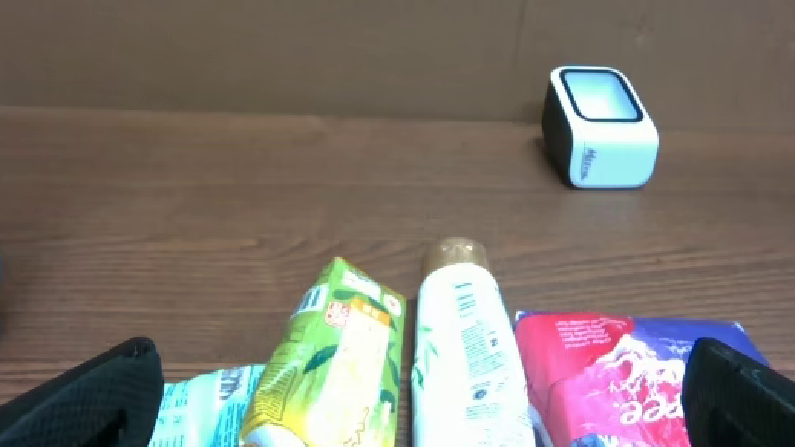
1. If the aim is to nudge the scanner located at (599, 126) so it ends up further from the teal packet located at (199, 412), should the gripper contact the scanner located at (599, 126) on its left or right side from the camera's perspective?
Left.
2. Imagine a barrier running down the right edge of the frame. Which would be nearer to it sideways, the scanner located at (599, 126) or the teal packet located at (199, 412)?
The scanner.
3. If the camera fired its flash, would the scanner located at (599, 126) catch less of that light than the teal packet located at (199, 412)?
Yes.
